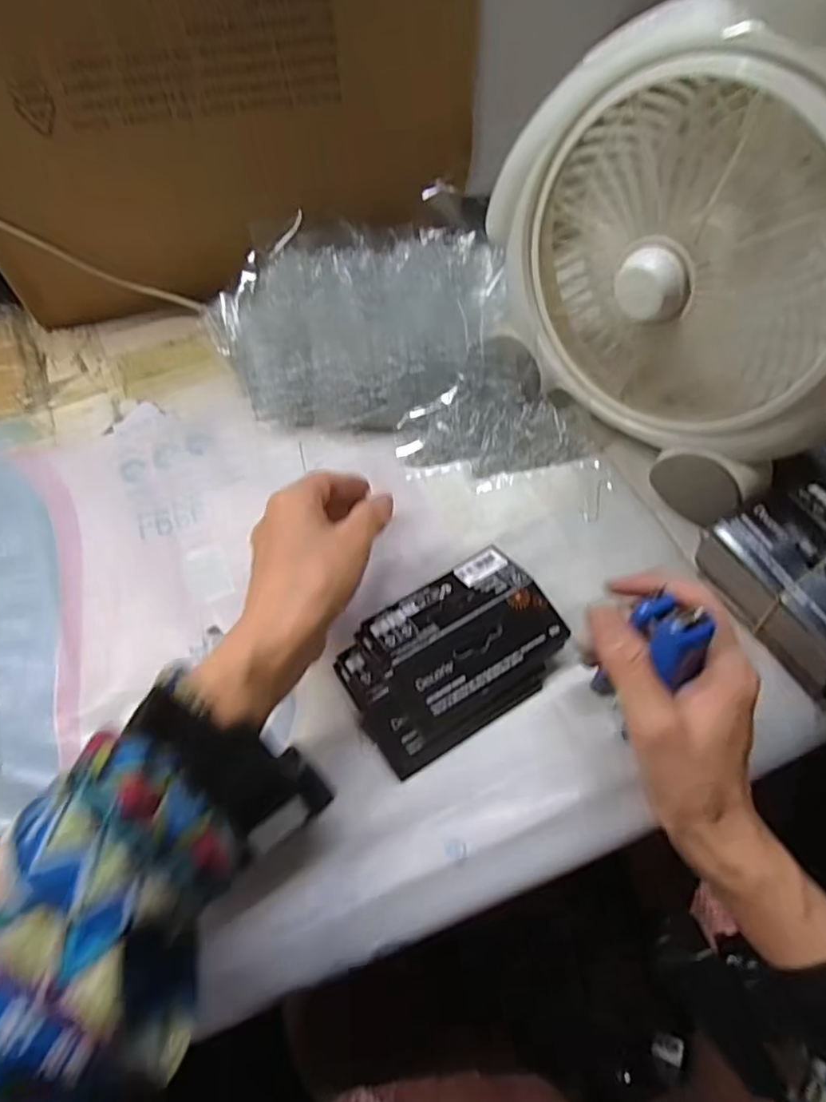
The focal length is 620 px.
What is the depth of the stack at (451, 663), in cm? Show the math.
Edge pixels: (359, 721), (547, 596)
True span ≈ 13.3 cm
Span in pixels = √((547 − 359)² + (721 − 596)²) = 226 px
Depth = focal length × true span ÷ span in pixels = 620 × 13.3 ÷ 226 = 36.5 cm
